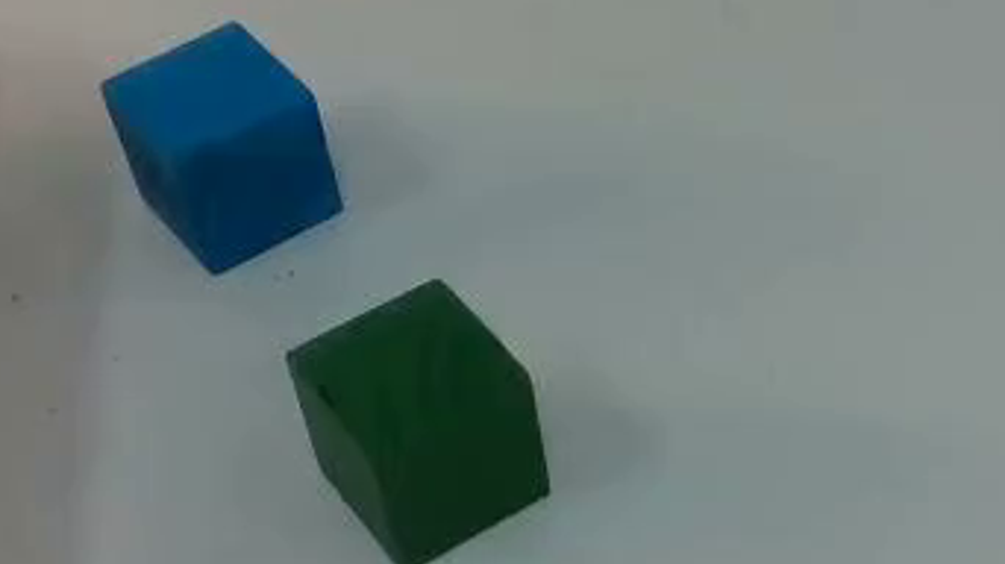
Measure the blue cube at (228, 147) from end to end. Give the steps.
Actual size: about 6.7 cm
Opposite edges: (179, 48), (276, 242)
Apparent size = sqrt((276 - 179)^2 + (242 - 48)^2) = 217 px
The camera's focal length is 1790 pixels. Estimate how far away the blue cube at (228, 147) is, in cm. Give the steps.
Distance = focal length * actual size / apparent size = 1790 * 6.7 / 217 = 55.3 cm
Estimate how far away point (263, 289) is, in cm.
57.2
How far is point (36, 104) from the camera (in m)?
0.641
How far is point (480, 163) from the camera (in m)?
0.607
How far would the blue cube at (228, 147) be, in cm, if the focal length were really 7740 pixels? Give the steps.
Distance = focal length * actual size / apparent size = 7740 * 6.7 / 217 = 239.0 cm
